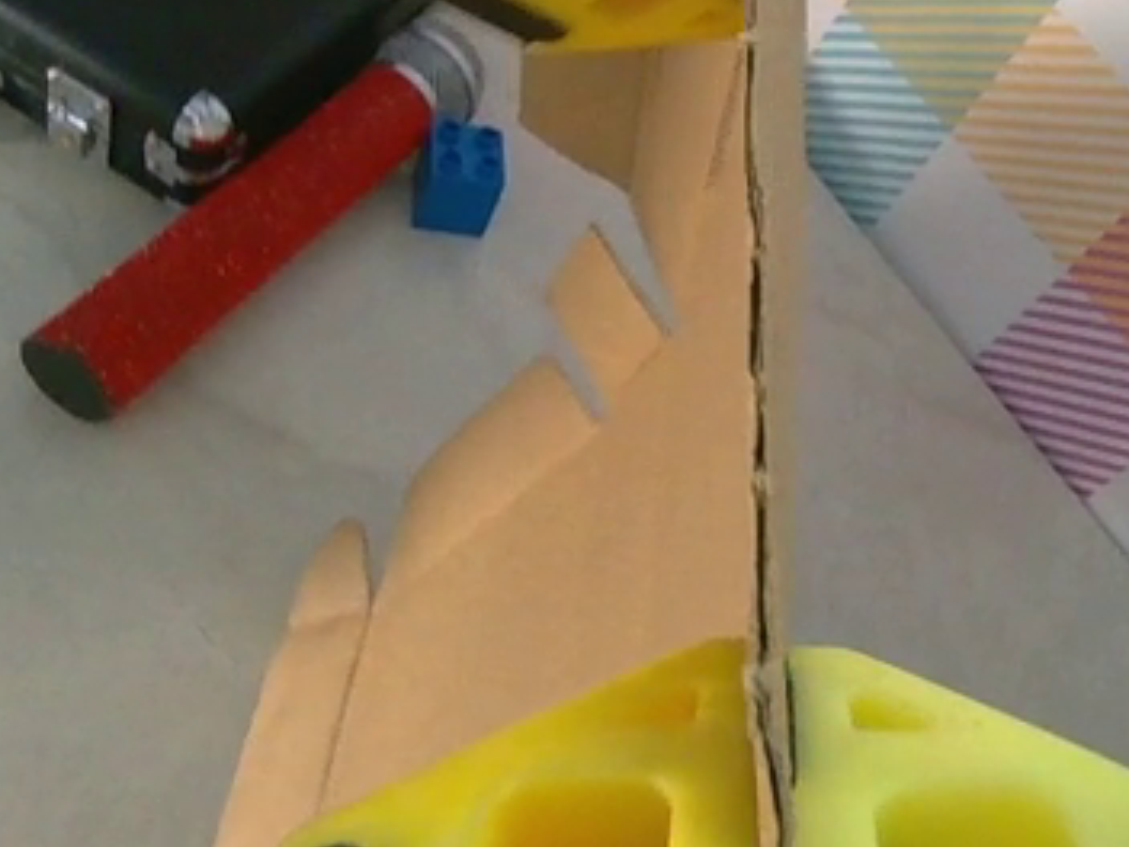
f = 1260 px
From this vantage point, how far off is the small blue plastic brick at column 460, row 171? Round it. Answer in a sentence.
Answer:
The camera sees the small blue plastic brick at column 460, row 171 at a depth of 53 centimeters.
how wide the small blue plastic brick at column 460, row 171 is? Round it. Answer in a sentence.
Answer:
The span of the small blue plastic brick at column 460, row 171 from edge to edge is 4 centimeters.
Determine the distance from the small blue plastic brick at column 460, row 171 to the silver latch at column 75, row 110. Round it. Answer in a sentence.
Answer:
The straight-line distance between the small blue plastic brick at column 460, row 171 and the silver latch at column 75, row 110 is 14 centimeters.
